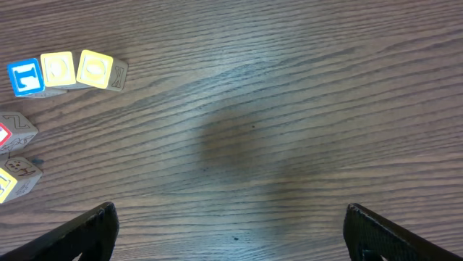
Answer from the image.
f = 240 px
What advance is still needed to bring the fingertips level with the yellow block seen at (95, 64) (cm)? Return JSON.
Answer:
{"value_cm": 14.1}
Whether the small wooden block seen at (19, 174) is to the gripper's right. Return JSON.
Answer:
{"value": false}
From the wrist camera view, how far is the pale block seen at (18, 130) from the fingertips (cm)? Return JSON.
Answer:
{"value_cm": 24.8}
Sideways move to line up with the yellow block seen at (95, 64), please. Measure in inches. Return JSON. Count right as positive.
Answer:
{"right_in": -4.7}
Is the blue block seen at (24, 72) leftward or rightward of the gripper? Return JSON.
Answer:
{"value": "left"}
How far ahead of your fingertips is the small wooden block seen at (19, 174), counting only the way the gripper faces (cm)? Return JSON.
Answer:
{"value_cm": 11.6}
